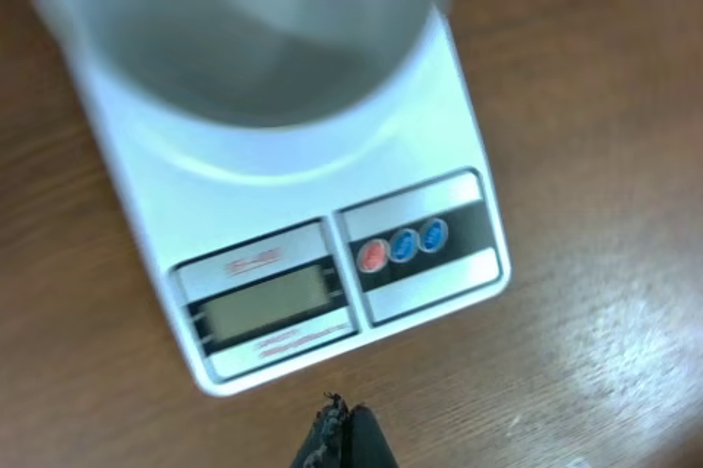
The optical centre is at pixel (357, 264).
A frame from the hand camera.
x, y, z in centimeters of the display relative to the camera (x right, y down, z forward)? [-2.9, 1.3, 20.8]
